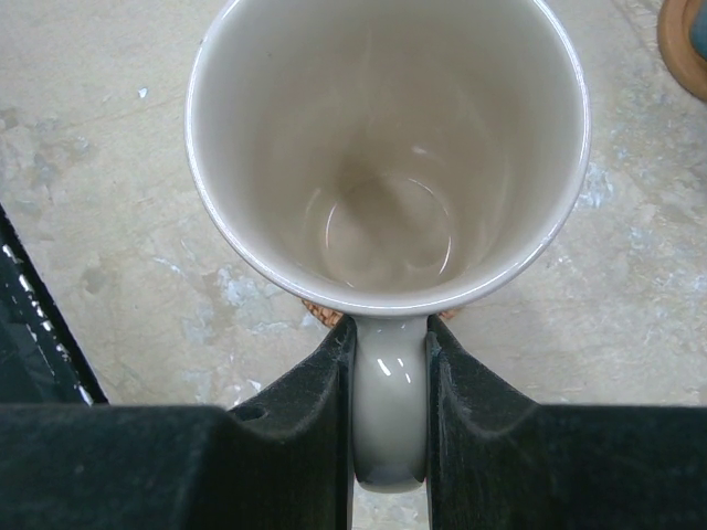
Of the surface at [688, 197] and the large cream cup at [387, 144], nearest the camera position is the large cream cup at [387, 144].
